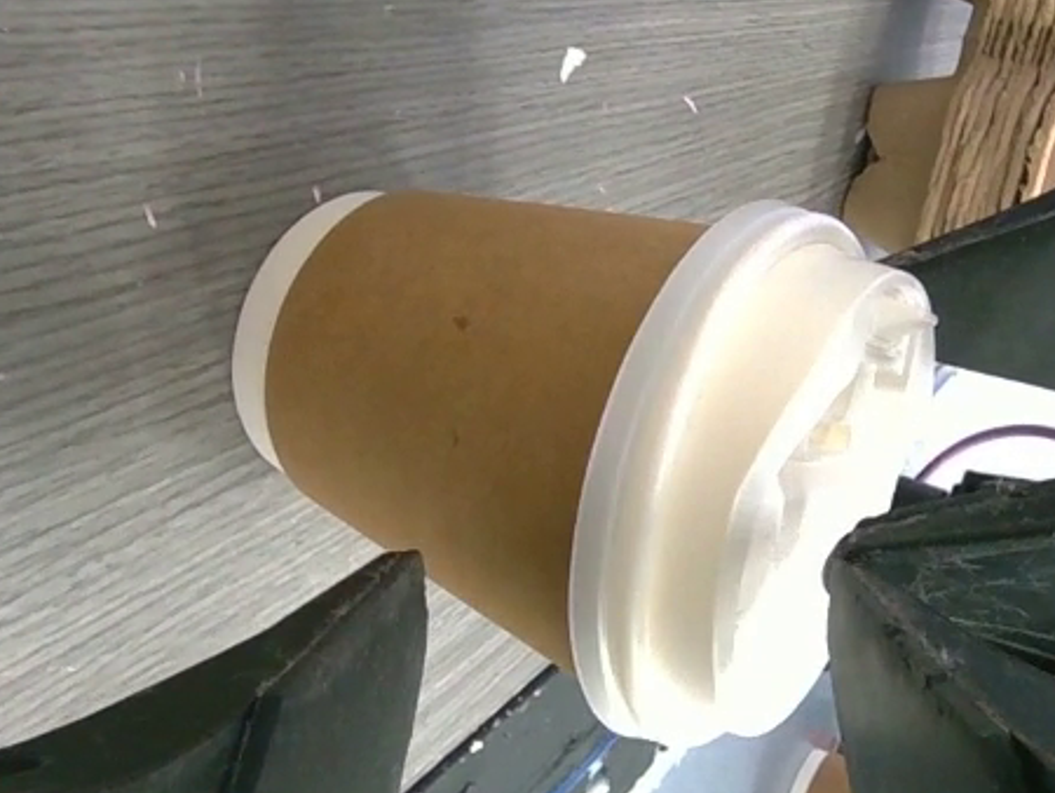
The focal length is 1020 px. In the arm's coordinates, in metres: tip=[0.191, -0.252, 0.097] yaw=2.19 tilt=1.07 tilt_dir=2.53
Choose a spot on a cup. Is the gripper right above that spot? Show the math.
Cup: at (587, 400)
Going straight down, the gripper lands at: (371, 480)
Error right in the image ~ 0.004 m
Error up in the image ~ 0.026 m
Image right, in the arm's axes = (cos(yaw), sin(yaw)) = (cos(2.19), sin(2.19)) = (-0.580, 0.814)
Image up, in the arm's axes = (-sin(yaw), cos(yaw)) = (-0.814, -0.580)
Move = error right * image right + error up * image up = 0.004 * (-0.580, 0.814) + 0.026 * (-0.814, -0.580) = (-0.023, -0.012) m
New position = tip + move = (0.191, -0.252) + (-0.023, -0.012) = (0.168, -0.264) m
Distance to move = sqrt((-0.023)**2 + (-0.012)**2) = 0.026 m
Lined up (within 0.02 m)? 0.026 >= 0.02, so no
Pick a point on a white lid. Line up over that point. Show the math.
White lid: at (767, 400)
Going straight down, the gripper lands at: (371, 480)
Error right in the image ~ 0.010 m
Error up in the image ~ 0.028 m
Image right, in the arm's axes = (cos(yaw), sin(yaw)) = (cos(2.19), sin(2.19)) = (-0.580, 0.814)
Image up, in the arm's axes = (-sin(yaw), cos(yaw)) = (-0.814, -0.580)
Move = error right * image right + error up * image up = 0.010 * (-0.580, 0.814) + 0.028 * (-0.814, -0.580) = (-0.029, -0.008) m
New position = tip + move = (0.191, -0.252) + (-0.029, -0.008) = (0.162, -0.260) m
Distance to move = sqrt((-0.029)**2 + (-0.008)**2) = 0.030 m
Lined up before moving (within 0.02 m)? 0.030 >= 0.02, so no
